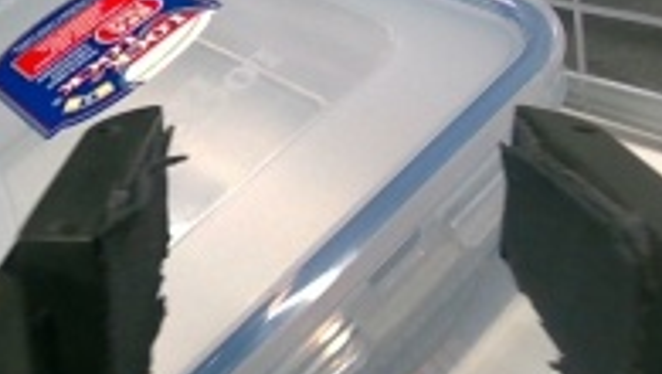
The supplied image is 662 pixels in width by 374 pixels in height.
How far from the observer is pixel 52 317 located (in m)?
0.070

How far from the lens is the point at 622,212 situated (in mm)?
84

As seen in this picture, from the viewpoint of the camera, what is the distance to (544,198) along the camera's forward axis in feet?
0.318

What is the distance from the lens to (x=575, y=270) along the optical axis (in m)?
0.091

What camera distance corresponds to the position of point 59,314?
7.0cm

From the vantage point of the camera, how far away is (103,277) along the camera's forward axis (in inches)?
2.77

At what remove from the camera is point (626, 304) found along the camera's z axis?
8.2 cm

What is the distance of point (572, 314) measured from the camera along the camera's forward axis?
94 millimetres
